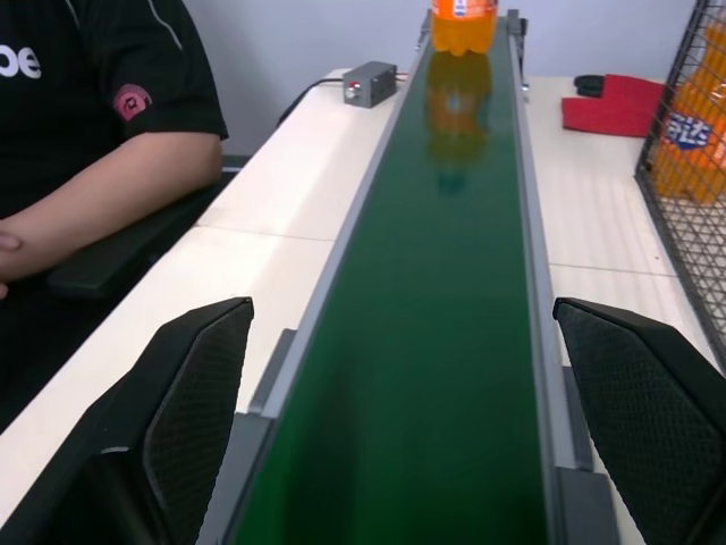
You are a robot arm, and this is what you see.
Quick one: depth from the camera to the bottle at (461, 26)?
41.7 cm
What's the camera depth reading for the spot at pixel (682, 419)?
6.2 cm
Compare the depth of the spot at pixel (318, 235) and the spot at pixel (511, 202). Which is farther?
The spot at pixel (318, 235)
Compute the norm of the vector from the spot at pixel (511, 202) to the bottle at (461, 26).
27.3 cm
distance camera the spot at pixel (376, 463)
12.6 cm
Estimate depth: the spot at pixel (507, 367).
14.9 cm
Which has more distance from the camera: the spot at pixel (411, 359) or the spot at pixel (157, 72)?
The spot at pixel (157, 72)
